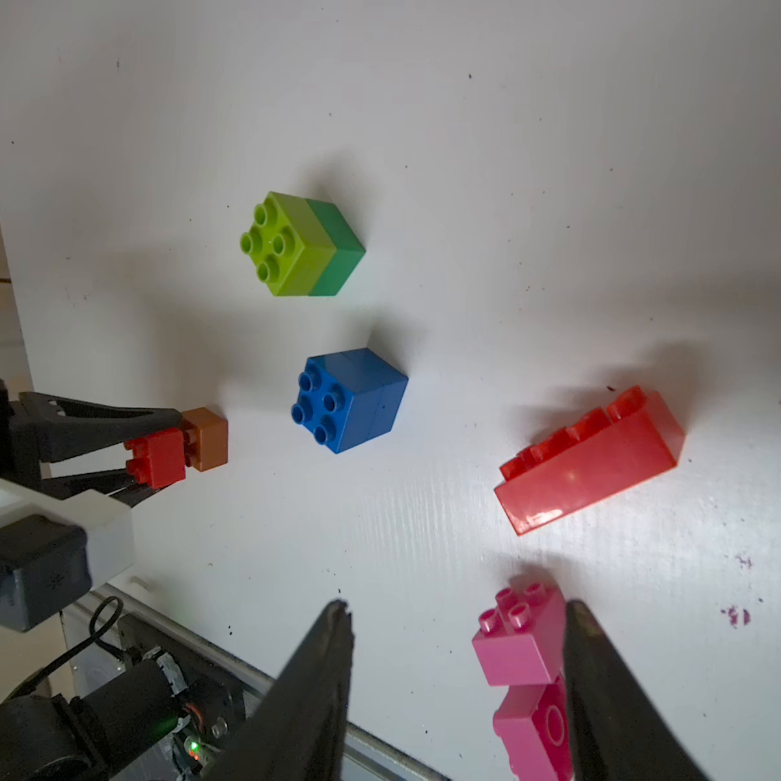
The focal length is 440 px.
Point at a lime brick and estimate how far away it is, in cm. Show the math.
Pixel: (287, 245)
Endpoints: (255, 266), (320, 222)
Span in pixels = sqrt((320 - 255)^2 + (266 - 222)^2) = 78 px
Real span: about 3.5 cm
Distance = focal length * real span / span in pixels = 440 * 3.5 / 78 = 19.7 cm
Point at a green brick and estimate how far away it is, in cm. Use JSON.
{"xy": [327, 213], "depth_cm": 21.5}
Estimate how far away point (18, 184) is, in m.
0.411
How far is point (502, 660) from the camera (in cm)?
17.7
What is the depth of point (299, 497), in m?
0.272
